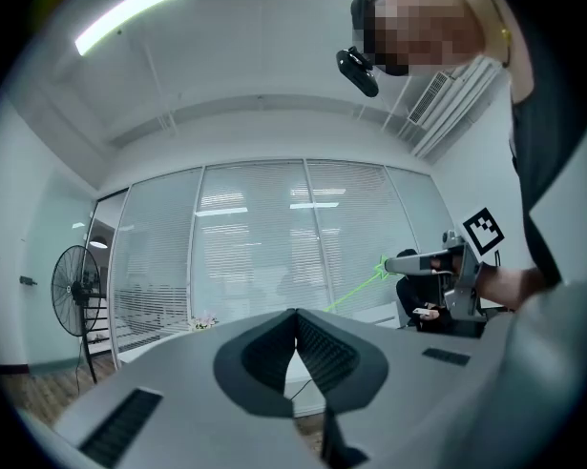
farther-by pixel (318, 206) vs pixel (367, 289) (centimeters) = 20.3
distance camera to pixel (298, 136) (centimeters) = 156.2
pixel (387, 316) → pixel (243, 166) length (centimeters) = 187.7
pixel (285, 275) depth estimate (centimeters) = 105.0
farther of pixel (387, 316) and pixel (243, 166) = pixel (243, 166)
